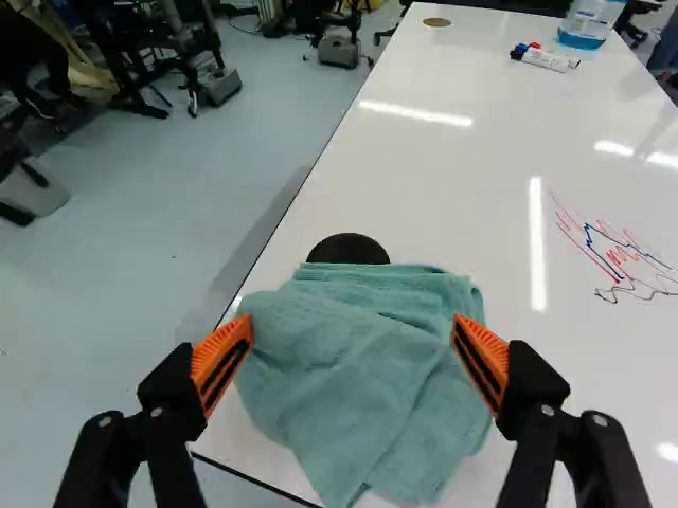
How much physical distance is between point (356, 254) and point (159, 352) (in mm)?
1080

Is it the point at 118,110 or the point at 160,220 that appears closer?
the point at 160,220

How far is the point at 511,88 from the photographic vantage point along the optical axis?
480mm

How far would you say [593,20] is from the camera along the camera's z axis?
0.55m

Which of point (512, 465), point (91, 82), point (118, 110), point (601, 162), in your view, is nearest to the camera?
point (512, 465)

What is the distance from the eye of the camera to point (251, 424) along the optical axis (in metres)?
0.17

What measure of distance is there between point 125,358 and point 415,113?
4.176 feet

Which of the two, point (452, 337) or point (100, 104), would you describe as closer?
point (452, 337)

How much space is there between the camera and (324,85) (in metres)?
2.13

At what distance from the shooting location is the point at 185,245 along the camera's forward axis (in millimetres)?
1252

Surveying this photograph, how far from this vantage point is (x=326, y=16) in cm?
240.8

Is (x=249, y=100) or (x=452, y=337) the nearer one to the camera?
(x=452, y=337)

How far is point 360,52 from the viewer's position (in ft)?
8.05

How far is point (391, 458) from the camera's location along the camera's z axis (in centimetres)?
16.1

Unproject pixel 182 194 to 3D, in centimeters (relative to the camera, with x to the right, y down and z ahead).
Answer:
(-94.8, -39.8, 144.3)

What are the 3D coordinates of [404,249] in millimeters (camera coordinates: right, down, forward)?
(61, -16, 278)

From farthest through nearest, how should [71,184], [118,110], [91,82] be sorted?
1. [91,82]
2. [118,110]
3. [71,184]

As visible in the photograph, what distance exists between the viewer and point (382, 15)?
3.07 metres

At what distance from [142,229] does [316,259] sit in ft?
4.87

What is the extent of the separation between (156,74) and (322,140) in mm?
1863

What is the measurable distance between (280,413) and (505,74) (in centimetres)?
70.3

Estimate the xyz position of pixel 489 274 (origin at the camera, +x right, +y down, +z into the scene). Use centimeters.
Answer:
(14.6, 1.1, 26.0)

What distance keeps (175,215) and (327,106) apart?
53.42 inches
